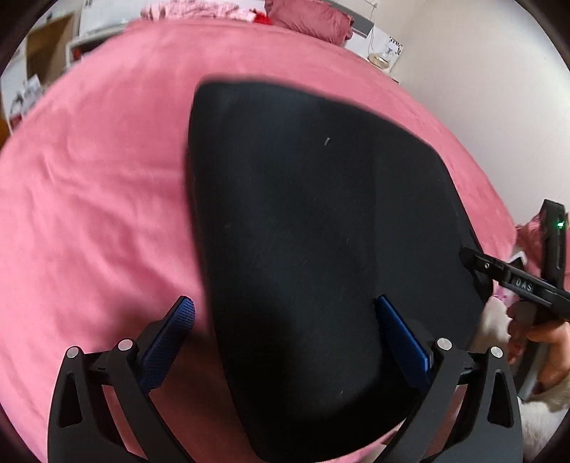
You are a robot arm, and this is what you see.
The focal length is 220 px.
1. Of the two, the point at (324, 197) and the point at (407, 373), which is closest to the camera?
point at (407, 373)
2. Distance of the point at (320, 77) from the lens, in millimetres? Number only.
359
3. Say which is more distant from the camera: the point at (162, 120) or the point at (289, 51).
point at (289, 51)
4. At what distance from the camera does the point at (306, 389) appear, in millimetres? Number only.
81
